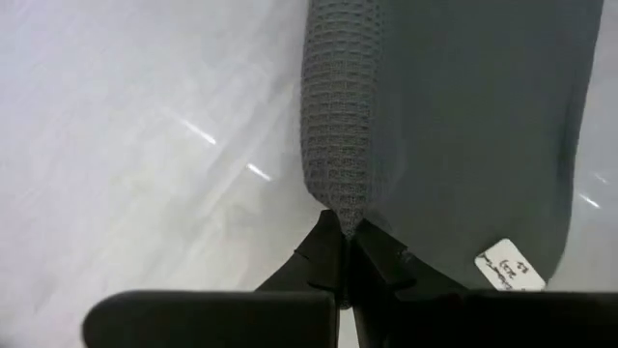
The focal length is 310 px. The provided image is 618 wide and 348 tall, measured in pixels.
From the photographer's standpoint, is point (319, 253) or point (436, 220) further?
point (436, 220)

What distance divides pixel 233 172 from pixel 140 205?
79mm

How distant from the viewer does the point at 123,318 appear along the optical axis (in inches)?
1.39

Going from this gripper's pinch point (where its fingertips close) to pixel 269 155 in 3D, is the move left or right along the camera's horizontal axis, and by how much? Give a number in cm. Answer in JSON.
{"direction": "left", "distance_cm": 4.6}

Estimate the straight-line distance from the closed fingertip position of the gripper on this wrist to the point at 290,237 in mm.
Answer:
161

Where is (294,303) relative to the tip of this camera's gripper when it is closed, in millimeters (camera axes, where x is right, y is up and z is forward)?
(-12, 5, -75)

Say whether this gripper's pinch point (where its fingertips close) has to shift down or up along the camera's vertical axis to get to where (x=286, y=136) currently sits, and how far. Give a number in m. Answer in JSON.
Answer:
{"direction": "up", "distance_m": 0.053}

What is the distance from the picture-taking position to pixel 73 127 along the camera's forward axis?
249 mm

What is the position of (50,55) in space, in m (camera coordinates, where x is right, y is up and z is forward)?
(-0.211, 0.098, 0.250)

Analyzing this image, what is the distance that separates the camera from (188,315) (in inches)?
1.38

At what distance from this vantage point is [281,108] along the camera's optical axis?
0.268 m

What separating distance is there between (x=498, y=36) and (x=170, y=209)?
30.2 cm

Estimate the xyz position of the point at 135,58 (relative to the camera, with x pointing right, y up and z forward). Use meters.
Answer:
(-0.146, 0.098, 0.257)

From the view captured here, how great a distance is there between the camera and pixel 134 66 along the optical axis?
0.256 metres

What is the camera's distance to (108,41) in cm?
25.5

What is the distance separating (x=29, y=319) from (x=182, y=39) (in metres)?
0.252

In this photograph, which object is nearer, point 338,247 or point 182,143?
point 338,247

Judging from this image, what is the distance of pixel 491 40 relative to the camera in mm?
249

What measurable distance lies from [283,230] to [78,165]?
0.567ft

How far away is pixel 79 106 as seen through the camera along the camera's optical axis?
9.86 inches

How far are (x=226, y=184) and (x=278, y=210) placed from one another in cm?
4.9

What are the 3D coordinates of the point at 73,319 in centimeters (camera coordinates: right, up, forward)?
(-18.7, -11.2, 24.3)

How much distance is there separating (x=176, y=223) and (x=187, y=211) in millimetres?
14

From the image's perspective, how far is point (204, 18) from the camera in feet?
0.868
